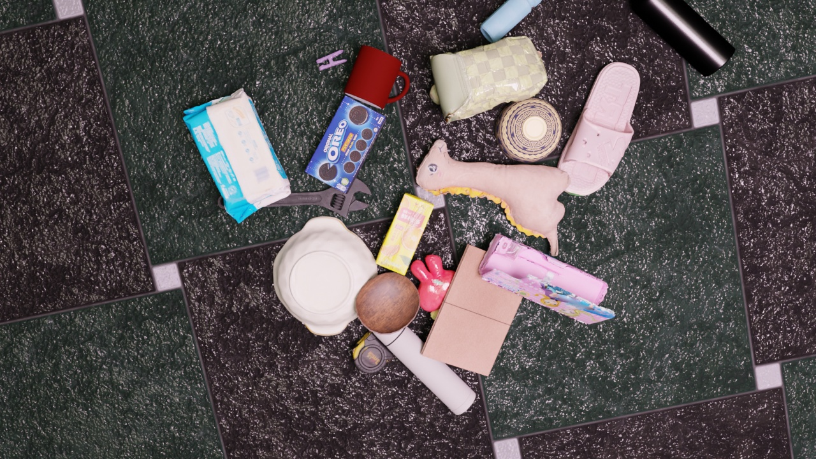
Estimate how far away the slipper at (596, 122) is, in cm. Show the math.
Edge pixels: (633, 66), (574, 194)
Physical size across the line of sight ≈ 23.9 cm
Size in pixels = √((633 − 574)² + (194 − 66)²) = 141 px
Focal length ≈ 580 px
Distance = focal length × physical size ÷ size in pixels = 580 × 23.9 ÷ 141 = 98.3 cm
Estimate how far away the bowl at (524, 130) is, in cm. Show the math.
Edge pixels: (495, 130), (561, 130)
Physical size across the line of sight ≈ 11.3 cm
Size in pixels = 561 − 495 = 66 px
Distance = focal length × physical size ÷ size in pixels = 580 × 11.3 ÷ 66 = 99.3 cm
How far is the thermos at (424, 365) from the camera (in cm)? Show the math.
Edge pixels: (392, 332), (469, 408)
Physical size across the line of sight ≈ 19.4 cm
Size in pixels = √((469 − 392)² + (408 − 332)²) = 108 px
Distance = focal length × physical size ÷ size in pixels = 580 × 19.4 ÷ 108 = 104.2 cm
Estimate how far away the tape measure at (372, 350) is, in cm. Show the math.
Edge pixels: (357, 341), (383, 367)
Physical size across the line of sight ≈ 6.6 cm
Size in pixels = √((383 − 357)² + (367 − 341)²) = 37 px
Distance = focal length × physical size ÷ size in pixels = 580 × 6.6 ÷ 37 = 103.5 cm
